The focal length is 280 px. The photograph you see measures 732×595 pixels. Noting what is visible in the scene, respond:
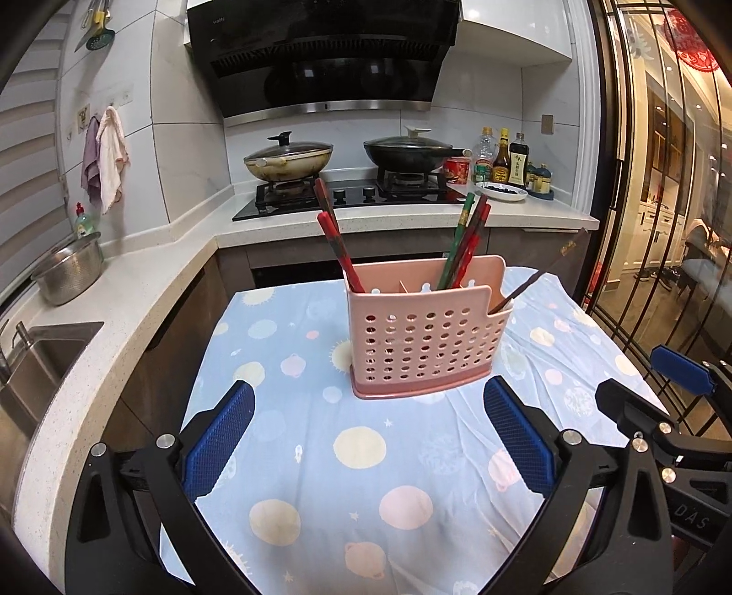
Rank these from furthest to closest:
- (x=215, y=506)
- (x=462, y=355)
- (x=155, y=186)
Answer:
1. (x=155, y=186)
2. (x=462, y=355)
3. (x=215, y=506)

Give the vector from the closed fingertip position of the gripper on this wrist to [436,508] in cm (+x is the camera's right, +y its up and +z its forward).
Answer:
(6.5, -16.1, 7.1)

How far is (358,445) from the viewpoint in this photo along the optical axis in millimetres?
265

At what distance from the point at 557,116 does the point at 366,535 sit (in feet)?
4.734

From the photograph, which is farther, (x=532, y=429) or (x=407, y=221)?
(x=407, y=221)

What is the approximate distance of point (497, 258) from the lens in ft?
1.010

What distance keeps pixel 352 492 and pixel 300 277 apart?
64.1 centimetres

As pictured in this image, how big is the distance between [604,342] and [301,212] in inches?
31.69

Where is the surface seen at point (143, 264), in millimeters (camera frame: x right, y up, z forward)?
(-564, 83, 547)

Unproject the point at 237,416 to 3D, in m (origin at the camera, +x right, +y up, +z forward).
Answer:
(-0.050, -0.046, 0.093)

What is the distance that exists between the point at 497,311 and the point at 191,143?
1001 mm

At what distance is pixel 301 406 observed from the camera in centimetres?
30.7

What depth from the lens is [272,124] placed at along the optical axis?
3.292 feet

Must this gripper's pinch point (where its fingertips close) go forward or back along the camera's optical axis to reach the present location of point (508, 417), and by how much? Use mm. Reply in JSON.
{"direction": "back", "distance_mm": 44}

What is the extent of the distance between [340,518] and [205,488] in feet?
0.643

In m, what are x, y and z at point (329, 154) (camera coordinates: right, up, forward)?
(-0.126, 0.488, 0.872)

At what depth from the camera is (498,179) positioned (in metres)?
1.055

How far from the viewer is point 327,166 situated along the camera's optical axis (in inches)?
45.25

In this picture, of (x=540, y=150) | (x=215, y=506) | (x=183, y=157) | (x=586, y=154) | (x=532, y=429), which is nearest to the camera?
(x=532, y=429)

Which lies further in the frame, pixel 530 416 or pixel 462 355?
pixel 462 355

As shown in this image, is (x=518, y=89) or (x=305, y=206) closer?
(x=305, y=206)

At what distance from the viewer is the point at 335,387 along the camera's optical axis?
0.333 meters

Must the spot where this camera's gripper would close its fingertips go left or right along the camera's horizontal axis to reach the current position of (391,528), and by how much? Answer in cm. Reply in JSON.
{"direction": "right", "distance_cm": 2.2}

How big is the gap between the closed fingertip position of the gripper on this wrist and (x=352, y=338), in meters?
0.148

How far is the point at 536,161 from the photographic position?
1064mm

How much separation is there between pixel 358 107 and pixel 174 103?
72.2cm

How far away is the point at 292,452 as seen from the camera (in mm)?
256
